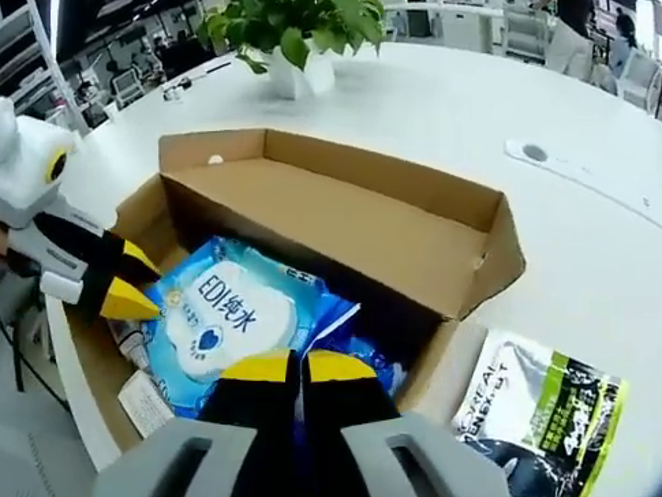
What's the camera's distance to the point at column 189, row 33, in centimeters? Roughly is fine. 423 cm
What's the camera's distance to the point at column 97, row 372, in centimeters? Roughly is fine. 13 cm
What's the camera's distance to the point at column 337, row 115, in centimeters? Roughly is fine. 46 cm
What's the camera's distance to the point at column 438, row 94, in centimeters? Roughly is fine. 46 cm
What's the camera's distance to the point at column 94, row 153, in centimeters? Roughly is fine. 69 cm
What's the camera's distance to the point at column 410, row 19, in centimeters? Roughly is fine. 330 cm
